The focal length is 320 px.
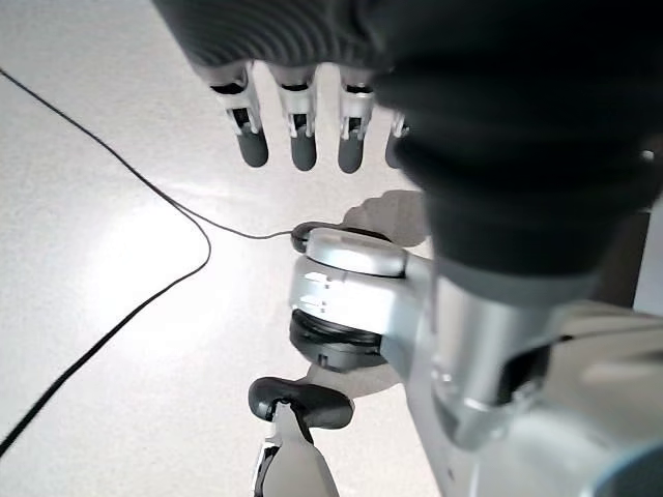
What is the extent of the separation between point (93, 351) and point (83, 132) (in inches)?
14.88

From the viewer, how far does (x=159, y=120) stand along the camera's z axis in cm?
57.0

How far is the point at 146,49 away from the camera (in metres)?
0.57

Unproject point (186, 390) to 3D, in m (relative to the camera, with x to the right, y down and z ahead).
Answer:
(-0.253, 0.212, 0.579)

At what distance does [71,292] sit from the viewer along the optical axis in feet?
1.81

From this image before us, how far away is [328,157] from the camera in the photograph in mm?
606

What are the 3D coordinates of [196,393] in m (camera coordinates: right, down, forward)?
(-0.237, 0.218, 0.581)

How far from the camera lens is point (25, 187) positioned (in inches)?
21.44

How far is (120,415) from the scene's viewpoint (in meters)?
0.57

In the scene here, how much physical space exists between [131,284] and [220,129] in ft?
1.04

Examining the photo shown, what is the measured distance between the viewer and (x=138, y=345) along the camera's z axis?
0.57 meters

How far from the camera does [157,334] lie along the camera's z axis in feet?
1.87

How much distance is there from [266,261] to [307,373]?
22.8 centimetres

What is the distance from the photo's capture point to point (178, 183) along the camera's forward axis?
57.4 centimetres

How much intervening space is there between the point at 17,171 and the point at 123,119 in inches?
7.65

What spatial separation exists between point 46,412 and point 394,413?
620mm

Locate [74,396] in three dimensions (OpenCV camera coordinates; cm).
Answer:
(-43.5, 21.1, 55.6)

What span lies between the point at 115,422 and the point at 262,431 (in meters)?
0.25
